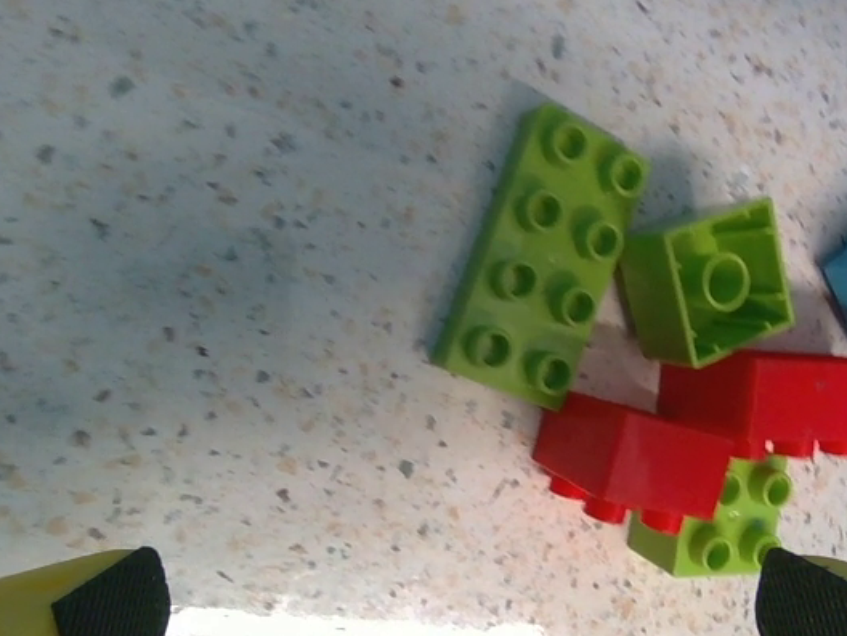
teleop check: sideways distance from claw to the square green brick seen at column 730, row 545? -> Right 6.5 cm
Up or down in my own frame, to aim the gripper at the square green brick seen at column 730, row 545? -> Down
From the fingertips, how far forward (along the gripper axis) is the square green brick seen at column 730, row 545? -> Roughly 4.6 cm
